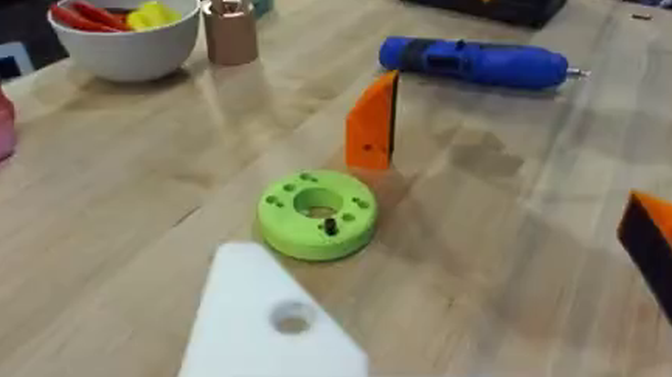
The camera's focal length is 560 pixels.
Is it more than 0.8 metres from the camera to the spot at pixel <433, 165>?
No
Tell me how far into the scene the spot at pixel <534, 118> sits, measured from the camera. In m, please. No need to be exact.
0.57 metres
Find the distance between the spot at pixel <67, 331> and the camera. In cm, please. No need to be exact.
36 centimetres
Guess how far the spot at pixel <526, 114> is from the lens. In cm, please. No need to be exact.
57 centimetres
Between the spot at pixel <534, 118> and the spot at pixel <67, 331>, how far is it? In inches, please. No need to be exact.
18 inches
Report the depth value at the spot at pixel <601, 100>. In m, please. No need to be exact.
0.60 metres
